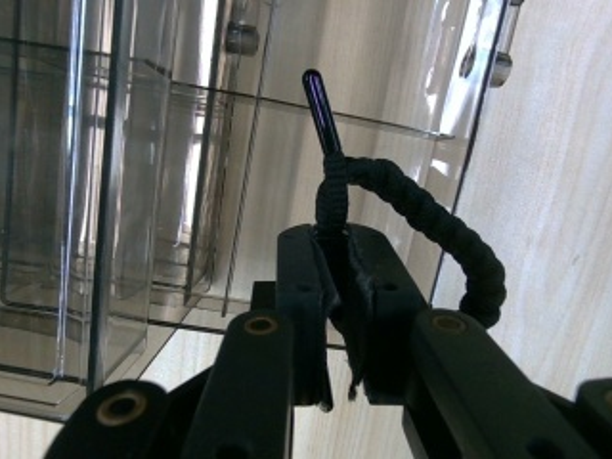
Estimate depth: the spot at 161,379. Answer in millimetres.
201 millimetres
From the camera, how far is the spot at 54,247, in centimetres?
18.7 centimetres
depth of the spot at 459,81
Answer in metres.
0.175 metres
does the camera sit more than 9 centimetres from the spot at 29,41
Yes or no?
yes
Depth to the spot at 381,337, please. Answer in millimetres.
78 millimetres
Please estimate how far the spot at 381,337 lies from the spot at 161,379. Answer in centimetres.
15.9 centimetres
